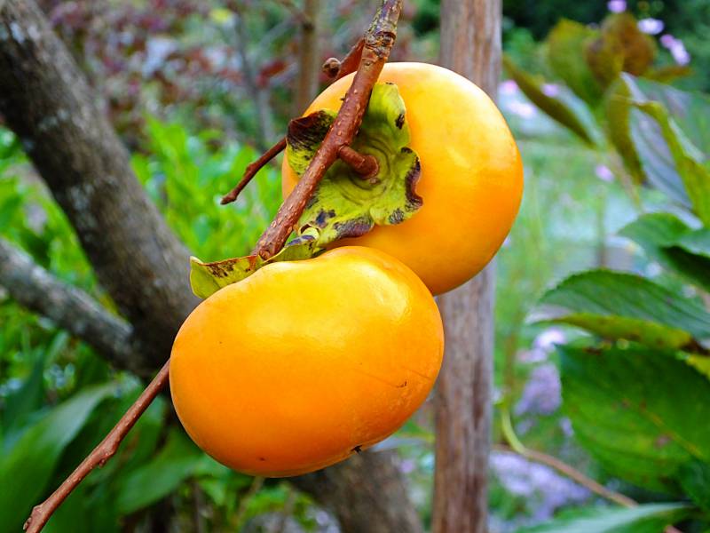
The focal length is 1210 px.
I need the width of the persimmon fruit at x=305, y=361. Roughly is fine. 3 inches
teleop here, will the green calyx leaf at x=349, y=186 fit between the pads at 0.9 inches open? no
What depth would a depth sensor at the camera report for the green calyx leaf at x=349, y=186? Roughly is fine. 13 inches
